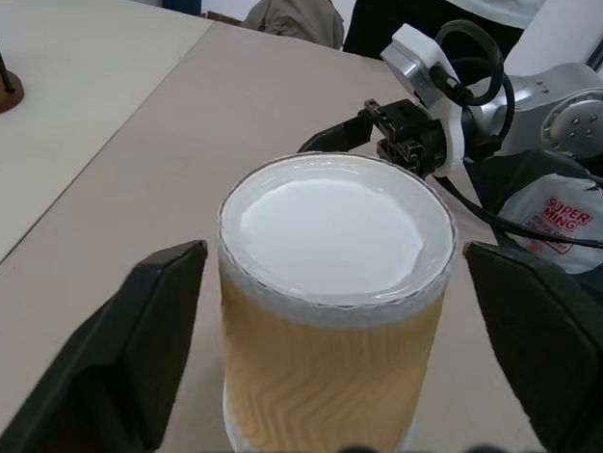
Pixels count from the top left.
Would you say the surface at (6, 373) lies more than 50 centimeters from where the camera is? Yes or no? No
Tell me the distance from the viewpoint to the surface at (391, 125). About 28.2 centimeters
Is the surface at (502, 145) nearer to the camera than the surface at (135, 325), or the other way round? The surface at (135, 325)
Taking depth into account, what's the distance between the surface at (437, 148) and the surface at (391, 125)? About 3.9 centimeters
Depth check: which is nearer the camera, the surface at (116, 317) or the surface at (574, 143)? The surface at (116, 317)
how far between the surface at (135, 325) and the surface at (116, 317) About 0.4 centimeters
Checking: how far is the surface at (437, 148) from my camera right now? About 28.6 centimeters
